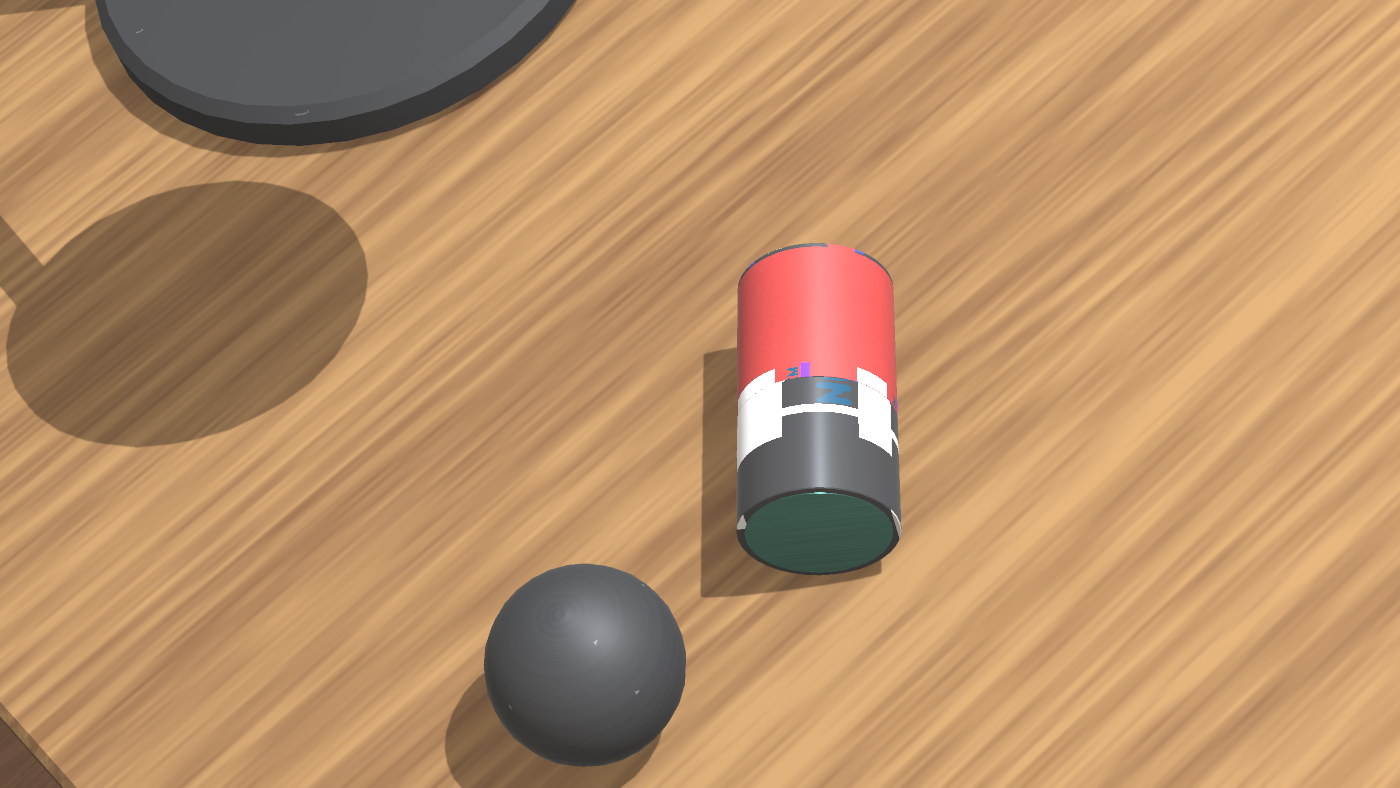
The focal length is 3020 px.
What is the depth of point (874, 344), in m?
0.61
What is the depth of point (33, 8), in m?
0.76
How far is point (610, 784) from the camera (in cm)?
60.0
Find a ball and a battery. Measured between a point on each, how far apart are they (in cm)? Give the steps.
Ball: pixel (585, 665), depth ≈ 57.3 cm
Battery: pixel (817, 411), depth ≈ 60.0 cm
Gap across the image ≈ 6.6 cm
Depth gap = 60.0 - 57.3 = 2.7 cm
Distance = sqrt(gap across the image^2 + depth gap^2) = sqrt(6.6^2 + 2.7^2) = 7.1 cm
